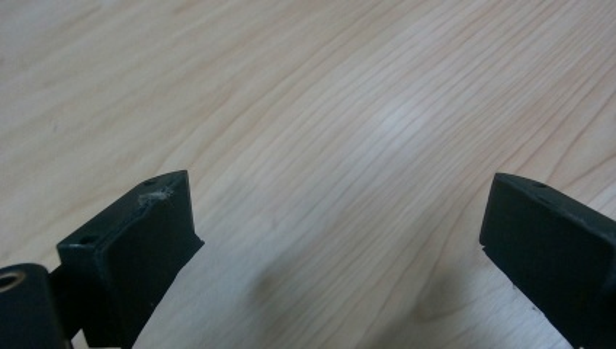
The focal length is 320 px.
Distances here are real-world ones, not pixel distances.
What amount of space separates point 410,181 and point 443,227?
0.02 meters

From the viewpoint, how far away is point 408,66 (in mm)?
158

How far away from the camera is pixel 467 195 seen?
0.405ft

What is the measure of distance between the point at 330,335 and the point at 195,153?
10.0cm

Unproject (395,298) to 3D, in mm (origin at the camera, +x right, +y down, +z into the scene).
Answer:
(31, 43, 110)

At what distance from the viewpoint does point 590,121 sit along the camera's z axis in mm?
129

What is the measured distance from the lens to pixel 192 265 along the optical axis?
4.99 inches

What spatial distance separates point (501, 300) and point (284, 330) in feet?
0.24

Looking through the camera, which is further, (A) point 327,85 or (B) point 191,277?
(A) point 327,85

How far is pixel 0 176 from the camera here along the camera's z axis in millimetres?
163

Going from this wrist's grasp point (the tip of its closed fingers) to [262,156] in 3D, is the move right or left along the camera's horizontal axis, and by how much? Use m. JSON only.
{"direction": "left", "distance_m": 0.031}

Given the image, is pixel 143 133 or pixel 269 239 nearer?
pixel 269 239

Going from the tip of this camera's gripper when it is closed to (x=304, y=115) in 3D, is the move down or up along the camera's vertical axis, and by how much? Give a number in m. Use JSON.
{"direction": "up", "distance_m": 0.036}

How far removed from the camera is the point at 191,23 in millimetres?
199

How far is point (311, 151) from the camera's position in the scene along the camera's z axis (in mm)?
143

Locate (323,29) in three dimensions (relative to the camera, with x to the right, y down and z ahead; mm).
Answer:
(9, -83, 179)

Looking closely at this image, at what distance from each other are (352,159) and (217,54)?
10.5 cm

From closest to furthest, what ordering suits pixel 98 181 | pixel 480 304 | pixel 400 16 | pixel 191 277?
pixel 480 304 → pixel 191 277 → pixel 98 181 → pixel 400 16

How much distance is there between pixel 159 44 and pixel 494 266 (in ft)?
0.69

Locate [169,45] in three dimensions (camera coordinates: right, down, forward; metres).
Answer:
(-0.085, -0.079, 0.192)

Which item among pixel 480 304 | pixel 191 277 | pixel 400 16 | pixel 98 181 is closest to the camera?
pixel 480 304

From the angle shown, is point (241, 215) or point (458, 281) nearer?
point (458, 281)

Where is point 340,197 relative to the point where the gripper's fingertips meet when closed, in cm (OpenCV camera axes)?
(0.4, 0.2, 1.8)

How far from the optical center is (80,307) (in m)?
0.06

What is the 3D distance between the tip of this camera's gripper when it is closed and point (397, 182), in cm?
3.2

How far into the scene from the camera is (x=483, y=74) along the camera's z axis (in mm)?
149

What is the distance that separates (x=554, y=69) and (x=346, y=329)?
147 mm
